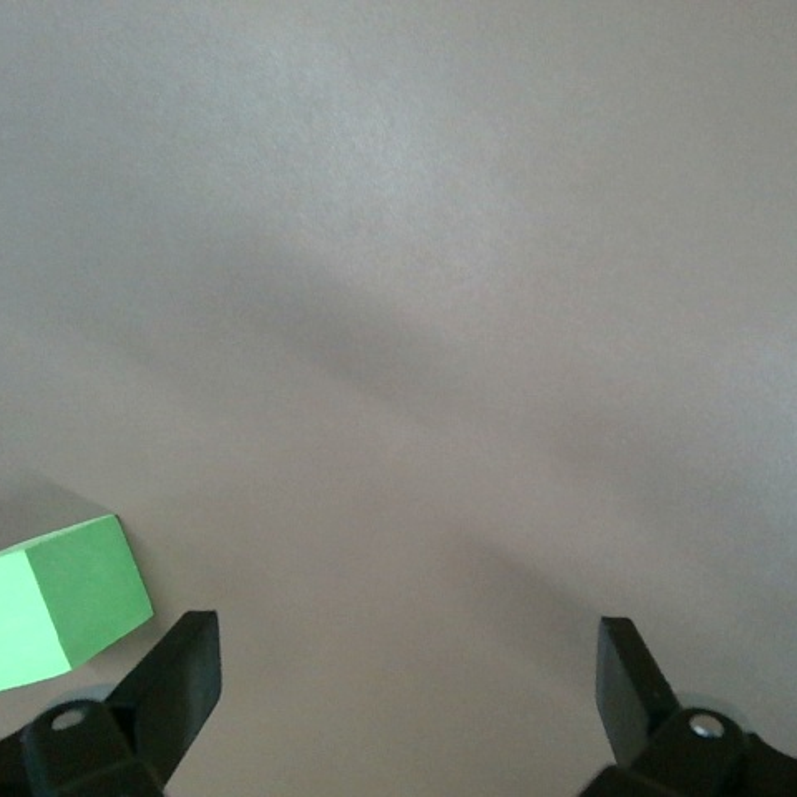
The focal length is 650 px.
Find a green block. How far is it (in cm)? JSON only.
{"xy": [30, 610], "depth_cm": 28.5}
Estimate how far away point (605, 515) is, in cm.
29.8
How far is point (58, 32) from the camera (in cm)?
30.1
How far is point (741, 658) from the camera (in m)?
0.30
